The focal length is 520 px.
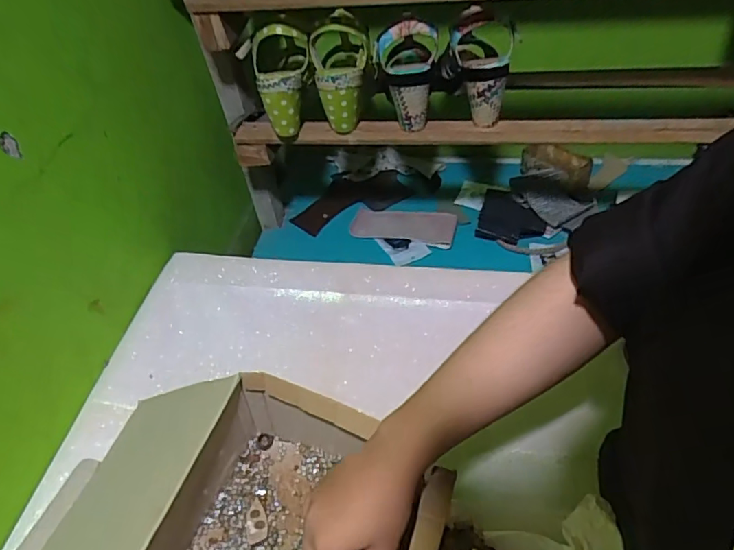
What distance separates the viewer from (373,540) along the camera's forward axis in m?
0.368

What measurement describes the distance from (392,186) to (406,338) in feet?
1.590

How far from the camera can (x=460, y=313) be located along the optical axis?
0.636m

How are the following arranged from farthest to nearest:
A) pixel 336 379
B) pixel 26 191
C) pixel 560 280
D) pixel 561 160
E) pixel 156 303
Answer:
pixel 561 160 → pixel 156 303 → pixel 336 379 → pixel 26 191 → pixel 560 280

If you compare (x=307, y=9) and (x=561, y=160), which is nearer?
(x=307, y=9)

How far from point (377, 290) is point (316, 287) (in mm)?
79

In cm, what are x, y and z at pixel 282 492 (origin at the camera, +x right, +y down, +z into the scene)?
(-8.1, 20.9, 50.1)

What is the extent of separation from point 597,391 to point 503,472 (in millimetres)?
132

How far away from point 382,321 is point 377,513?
0.294 m

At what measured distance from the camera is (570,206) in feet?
3.024

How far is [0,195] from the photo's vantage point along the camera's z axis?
1.542 ft

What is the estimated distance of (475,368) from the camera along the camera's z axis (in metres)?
0.386

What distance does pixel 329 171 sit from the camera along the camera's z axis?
3.592ft

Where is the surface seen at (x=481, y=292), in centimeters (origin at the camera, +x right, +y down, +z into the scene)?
(14.3, 2.2, 65.0)

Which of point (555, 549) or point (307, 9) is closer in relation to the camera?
point (555, 549)

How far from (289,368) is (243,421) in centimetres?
8.6

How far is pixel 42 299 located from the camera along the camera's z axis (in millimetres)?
527

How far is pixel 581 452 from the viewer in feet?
1.692

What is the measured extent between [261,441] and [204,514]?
8.3 centimetres

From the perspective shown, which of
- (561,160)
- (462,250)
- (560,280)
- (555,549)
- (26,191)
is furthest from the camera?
(561,160)

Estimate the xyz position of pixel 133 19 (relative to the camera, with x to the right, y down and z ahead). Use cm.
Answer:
(-30.2, -33.1, 67.6)

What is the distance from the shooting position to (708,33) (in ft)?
2.683

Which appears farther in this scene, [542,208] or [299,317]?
[542,208]
